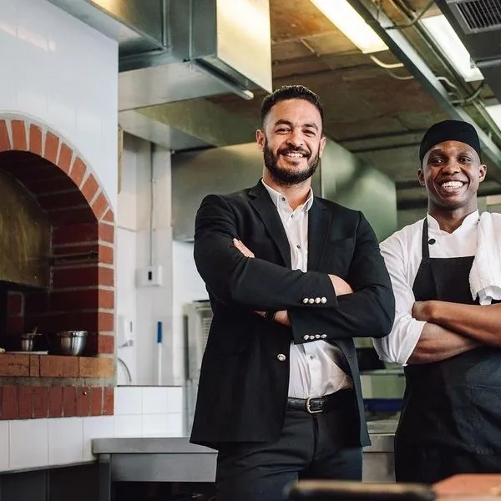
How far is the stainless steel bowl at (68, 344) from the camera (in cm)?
377.5
